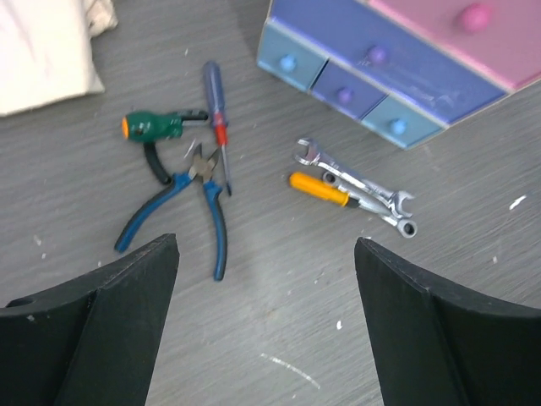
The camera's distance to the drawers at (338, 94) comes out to 40.5 centimeters.
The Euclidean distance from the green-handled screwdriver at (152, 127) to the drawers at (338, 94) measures 22.2 centimeters.
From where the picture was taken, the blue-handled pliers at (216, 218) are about 36.5 centimeters away.
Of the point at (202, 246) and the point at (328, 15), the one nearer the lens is the point at (328, 15).
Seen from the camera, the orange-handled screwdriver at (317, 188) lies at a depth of 39.3 centimeters.
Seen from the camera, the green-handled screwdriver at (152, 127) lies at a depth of 34.7 centimeters.
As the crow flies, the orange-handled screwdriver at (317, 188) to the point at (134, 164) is 21.1 centimeters.
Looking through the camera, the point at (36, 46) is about 33.9 centimeters away.
